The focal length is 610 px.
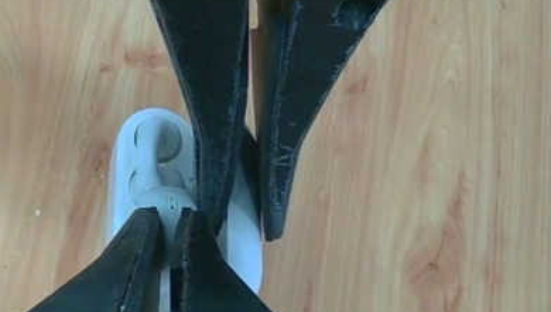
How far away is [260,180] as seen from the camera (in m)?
0.15

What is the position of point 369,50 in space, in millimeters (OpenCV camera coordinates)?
(78, -91, 540)

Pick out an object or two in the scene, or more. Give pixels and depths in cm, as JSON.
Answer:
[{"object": "case", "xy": [136, 191], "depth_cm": 15.5}]

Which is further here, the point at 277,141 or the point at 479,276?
the point at 479,276

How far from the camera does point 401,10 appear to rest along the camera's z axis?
22.30 inches

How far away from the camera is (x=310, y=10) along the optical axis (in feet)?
0.35

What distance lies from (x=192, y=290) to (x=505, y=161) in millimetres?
526

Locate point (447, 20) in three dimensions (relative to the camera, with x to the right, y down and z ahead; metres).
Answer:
(0.155, -0.125, 0.586)

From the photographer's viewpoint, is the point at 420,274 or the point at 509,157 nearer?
the point at 420,274

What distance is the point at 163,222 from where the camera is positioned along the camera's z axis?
0.14 metres

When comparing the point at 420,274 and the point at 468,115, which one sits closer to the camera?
the point at 420,274

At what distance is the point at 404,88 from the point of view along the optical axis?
54.7 centimetres

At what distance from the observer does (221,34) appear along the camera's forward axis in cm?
10.8

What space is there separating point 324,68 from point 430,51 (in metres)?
0.47

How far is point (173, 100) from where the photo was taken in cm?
45.1

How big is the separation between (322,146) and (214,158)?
1.196 ft

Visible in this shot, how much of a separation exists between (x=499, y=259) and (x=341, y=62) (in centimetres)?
46.9

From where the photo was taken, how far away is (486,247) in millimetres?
540
